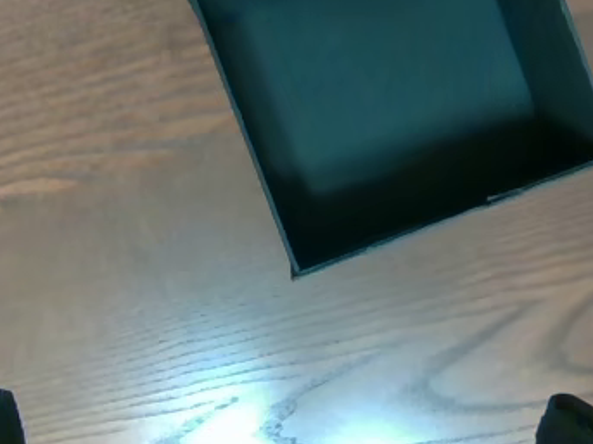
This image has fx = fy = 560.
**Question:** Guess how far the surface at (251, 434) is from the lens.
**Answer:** About 40.6 cm

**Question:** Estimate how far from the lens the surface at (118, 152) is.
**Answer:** About 39.3 cm

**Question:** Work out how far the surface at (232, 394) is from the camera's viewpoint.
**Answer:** About 40.4 cm

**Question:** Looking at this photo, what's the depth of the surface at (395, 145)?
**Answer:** About 39.6 cm

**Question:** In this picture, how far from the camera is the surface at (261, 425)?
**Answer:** About 40.6 cm

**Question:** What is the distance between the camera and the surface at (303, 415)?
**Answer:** About 40.6 cm

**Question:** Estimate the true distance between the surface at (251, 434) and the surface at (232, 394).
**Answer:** About 3.3 cm

